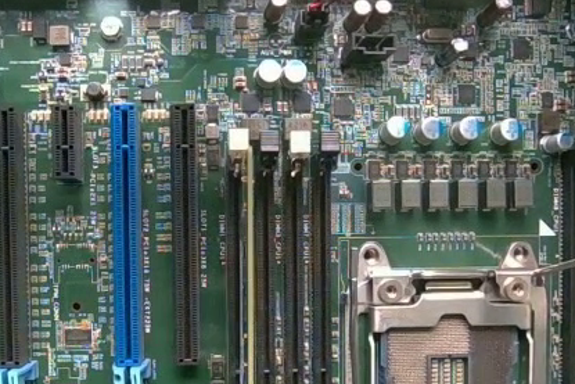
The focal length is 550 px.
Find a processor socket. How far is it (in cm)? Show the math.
Pixel: (450, 352)
Edge pixels: (353, 382), (547, 375)
Span in the image = √((547 − 353)² + (382 − 375)²) = 194 px
Physical span ≈ 7.4 cm
Depth = focal length × physical span ÷ span in the image = 550 × 7.4 ÷ 194 = 21.0 cm
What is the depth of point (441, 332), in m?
0.200
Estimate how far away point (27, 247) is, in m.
0.197
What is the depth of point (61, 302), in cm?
19.9
